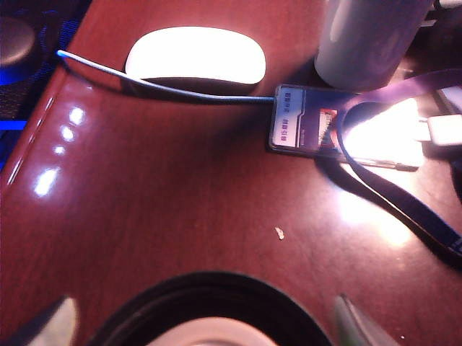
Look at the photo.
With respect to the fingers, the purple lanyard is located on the right.
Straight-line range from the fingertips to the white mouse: 0.22 m.
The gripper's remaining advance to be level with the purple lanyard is 0.10 m.
